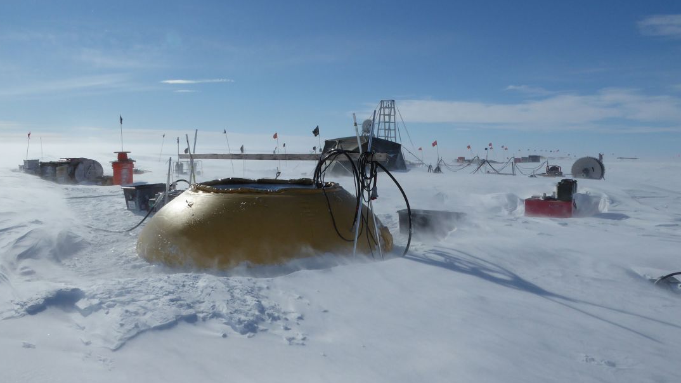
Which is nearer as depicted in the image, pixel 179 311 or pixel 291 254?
pixel 179 311

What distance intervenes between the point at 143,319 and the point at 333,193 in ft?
13.8

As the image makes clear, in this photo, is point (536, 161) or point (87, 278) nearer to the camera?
point (87, 278)

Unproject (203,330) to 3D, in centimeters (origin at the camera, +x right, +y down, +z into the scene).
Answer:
(-122, 123, 393)

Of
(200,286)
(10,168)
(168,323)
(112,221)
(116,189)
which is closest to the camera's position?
(168,323)

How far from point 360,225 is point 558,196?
7.89m

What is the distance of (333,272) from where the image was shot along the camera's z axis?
598 centimetres

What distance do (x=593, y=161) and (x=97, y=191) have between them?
81.5 ft

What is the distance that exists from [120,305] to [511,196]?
1350 cm

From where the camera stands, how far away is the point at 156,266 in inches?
272

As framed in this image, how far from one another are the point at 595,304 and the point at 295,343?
3706 mm

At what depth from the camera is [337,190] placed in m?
7.88

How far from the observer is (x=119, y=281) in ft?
15.9

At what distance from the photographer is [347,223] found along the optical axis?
7362 mm

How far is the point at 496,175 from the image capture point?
2230cm

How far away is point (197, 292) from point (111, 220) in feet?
26.7

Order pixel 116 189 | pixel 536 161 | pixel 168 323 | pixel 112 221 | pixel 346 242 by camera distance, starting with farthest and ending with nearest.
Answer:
pixel 536 161 > pixel 116 189 > pixel 112 221 > pixel 346 242 > pixel 168 323

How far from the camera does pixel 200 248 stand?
6602 mm

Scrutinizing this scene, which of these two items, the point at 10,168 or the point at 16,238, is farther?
the point at 10,168

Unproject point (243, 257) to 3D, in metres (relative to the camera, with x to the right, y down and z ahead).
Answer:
(-1.41, 0.96, 6.47)

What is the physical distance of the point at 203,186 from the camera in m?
7.77

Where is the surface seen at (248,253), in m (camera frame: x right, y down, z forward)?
(-1.34, 0.91, 6.49)

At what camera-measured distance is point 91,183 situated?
23.5 metres
